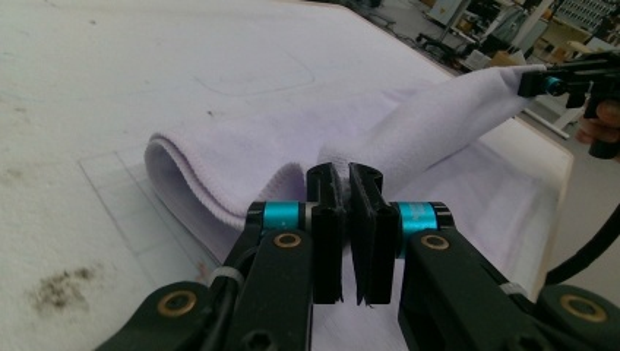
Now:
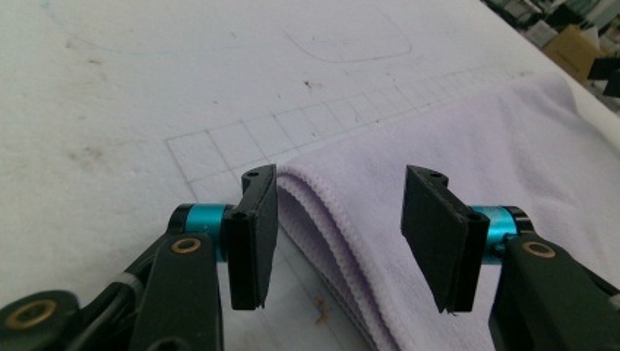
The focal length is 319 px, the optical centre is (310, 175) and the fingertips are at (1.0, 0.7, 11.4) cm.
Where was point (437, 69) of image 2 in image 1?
[337, 93]
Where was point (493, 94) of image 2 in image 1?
[379, 100]
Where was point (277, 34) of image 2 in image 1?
[187, 78]
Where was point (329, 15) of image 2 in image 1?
[238, 60]
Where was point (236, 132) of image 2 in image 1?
[141, 151]
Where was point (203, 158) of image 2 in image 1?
[110, 171]
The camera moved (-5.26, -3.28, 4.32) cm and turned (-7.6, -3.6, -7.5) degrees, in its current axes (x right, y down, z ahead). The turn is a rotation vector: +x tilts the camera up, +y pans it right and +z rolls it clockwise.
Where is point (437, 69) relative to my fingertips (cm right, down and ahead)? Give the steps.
In image 1: (337, 93)
Lens distortion: small
With the camera's turn undone = (337, 93) rotated by (7.6, 3.6, 7.5) degrees = (373, 51)
Disparity in x = 373 − 437 = -64 px
Pixels from centre = 373 − 310 = 63 px
Depth = (focal length × move right − pixels from centre × move ahead) / disparity = (319 × (-5.26) − 63 × 4.32) / (-64) = (-1677.94 − 272.16) / (-64) = -1950.1 / (-64) = 30.5 cm
Right of the camera ≈ 12.3 cm
Down from the camera ≈ -10.2 cm
Offset = (right, down, depth) − fingertips = (12.3, -10.2, 30.5) − (1.0, 0.7, 11.4) = (11.3, -10.9, 19.1) cm
Between the fingers? no
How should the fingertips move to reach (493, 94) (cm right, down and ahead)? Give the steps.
In image 1: (379, 100)
Lens distortion: small
With the camera's turn undone = (379, 100) rotated by (7.6, 3.6, 7.5) degrees = (416, 64)
Disparity in x = 416 − 493 = -77 px
Pixels from centre = 416 − 310 = 106 px
Depth = (focal length × move right − pixels from centre × move ahead) / disparity = (319 × (-5.26) − 106 × 4.32) / (-77) = (-1677.94 − 457.92) / (-77) = -2135.86 / (-77) = 27.7 cm
Right of the camera ≈ 16.1 cm
Down from the camera ≈ -7.2 cm
Offset = (right, down, depth) − fingertips = (16.1, -7.2, 27.7) − (1.0, 0.7, 11.4) = (15.1, -7.9, 16.3) cm
Between the fingers? no
